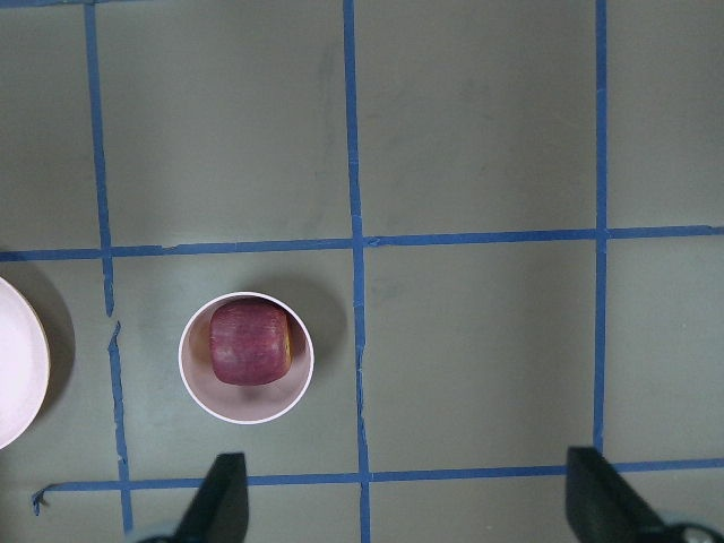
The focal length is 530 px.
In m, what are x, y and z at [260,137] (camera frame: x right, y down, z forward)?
(-0.098, -0.129, 0.499)

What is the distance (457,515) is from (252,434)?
0.225m

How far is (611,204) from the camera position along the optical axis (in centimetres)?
50.6

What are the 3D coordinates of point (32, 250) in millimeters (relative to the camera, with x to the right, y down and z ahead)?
(-321, -22, 508)

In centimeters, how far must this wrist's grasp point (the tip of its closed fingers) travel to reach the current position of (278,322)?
32.1

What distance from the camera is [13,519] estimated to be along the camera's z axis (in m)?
0.535

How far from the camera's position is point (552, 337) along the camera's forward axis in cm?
51.9

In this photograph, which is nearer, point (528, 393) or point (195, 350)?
point (195, 350)

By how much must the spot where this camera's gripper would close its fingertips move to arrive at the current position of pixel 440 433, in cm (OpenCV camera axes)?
(6.5, 10.4, 36.8)

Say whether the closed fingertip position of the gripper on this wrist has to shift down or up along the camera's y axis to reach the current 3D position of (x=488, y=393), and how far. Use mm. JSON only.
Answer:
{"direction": "down", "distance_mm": 62}

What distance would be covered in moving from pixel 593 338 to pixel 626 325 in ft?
0.114

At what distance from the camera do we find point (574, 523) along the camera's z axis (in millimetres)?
141

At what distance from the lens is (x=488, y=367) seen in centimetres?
52.1

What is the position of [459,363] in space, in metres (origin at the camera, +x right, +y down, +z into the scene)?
(0.095, 0.090, 0.521)

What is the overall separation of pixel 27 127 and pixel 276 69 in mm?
243

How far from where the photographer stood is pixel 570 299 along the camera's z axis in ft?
1.690

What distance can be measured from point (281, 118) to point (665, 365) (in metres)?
0.449

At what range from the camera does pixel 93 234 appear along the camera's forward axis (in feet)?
1.665

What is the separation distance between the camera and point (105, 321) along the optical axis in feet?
1.694

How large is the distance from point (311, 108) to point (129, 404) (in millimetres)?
343

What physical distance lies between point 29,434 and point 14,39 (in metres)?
0.385

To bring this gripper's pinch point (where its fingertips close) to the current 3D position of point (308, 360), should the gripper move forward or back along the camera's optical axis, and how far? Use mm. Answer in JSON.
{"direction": "forward", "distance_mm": 334}

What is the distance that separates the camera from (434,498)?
536 millimetres
